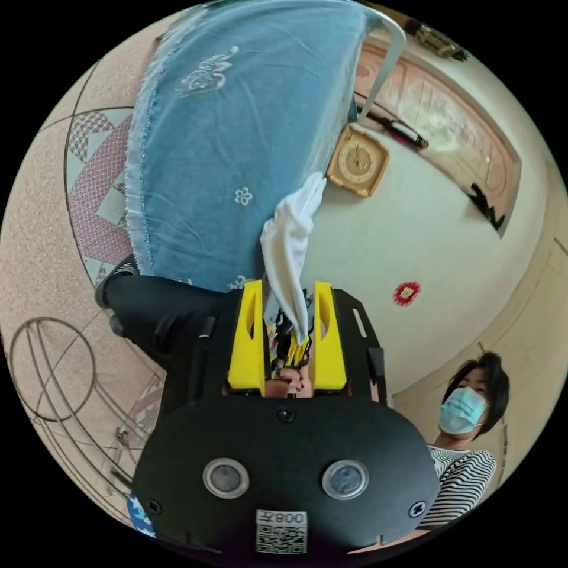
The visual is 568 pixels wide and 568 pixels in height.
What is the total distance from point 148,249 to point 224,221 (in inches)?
11.65

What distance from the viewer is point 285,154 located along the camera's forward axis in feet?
0.709

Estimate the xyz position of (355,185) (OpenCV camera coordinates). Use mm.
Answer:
(609, -898, 1201)

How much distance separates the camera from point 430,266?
1.499 meters

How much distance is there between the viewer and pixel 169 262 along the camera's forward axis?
1.249 feet

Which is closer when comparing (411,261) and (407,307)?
(411,261)

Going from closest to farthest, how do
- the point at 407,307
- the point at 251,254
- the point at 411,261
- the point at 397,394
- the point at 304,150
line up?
the point at 304,150, the point at 251,254, the point at 411,261, the point at 407,307, the point at 397,394

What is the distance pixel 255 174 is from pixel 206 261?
8.71 inches

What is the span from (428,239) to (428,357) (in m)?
2.435

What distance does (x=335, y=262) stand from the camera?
5.897 ft

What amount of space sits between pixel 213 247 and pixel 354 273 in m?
1.766

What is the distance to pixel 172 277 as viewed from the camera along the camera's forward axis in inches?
16.10

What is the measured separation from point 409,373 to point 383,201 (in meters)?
3.456

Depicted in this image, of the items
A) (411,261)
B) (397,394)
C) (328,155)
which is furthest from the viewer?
(397,394)

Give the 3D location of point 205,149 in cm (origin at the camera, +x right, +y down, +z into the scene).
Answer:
(-14.0, -24.3, 20.8)

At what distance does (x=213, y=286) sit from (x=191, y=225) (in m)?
0.164

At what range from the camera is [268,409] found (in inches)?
1.88

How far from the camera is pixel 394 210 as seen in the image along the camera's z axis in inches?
51.71

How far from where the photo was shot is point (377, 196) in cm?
128.6

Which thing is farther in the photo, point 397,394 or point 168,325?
point 397,394

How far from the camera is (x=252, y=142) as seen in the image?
19.5 centimetres

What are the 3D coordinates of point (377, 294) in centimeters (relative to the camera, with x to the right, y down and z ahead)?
(115.0, 7.1, 190.0)

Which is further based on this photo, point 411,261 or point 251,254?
point 411,261
